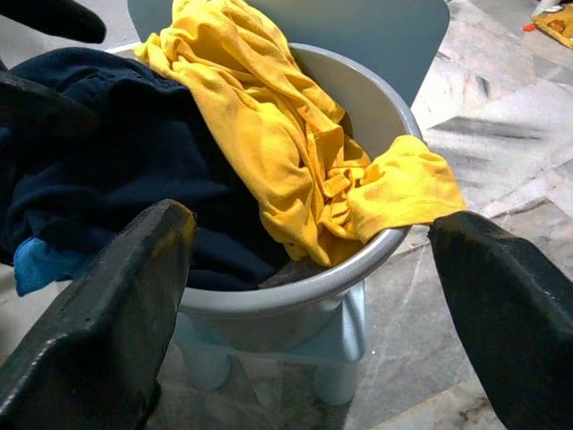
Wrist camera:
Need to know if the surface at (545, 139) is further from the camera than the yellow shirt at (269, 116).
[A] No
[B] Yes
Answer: [B]
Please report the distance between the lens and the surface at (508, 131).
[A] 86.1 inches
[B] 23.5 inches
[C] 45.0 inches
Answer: [C]
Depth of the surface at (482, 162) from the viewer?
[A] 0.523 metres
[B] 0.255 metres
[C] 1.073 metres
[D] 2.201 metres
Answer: [C]
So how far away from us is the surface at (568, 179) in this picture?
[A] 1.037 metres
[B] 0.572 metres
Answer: [A]
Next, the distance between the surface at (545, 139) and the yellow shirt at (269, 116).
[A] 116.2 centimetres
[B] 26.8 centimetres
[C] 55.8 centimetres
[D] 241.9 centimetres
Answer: [A]
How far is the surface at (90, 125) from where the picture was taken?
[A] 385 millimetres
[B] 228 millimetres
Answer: [B]
